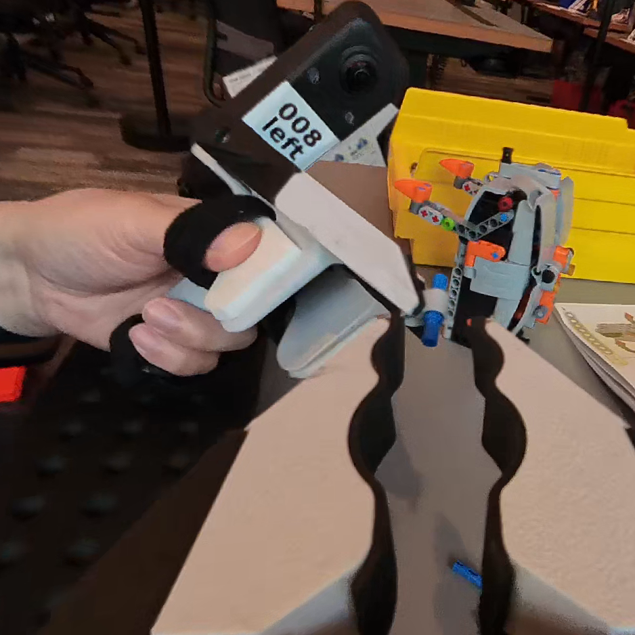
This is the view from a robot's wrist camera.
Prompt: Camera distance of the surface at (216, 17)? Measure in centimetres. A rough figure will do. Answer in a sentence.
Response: The range from the camera to the surface at (216, 17) is 216 centimetres.

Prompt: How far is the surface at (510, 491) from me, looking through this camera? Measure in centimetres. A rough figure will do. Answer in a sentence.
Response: Looking through the camera, the surface at (510, 491) is about 8 centimetres away.

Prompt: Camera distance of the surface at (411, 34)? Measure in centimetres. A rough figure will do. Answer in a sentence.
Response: Relative to the camera, the surface at (411, 34) sits at a depth of 157 centimetres.

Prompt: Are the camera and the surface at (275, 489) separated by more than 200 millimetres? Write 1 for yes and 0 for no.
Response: 0

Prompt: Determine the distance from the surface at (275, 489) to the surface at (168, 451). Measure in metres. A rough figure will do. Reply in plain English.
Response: Straight-line distance, the surface at (275, 489) to the surface at (168, 451): 0.19 metres.

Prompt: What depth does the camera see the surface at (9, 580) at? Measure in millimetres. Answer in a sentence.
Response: From the viewpoint of this photo, the surface at (9, 580) is 211 millimetres away.

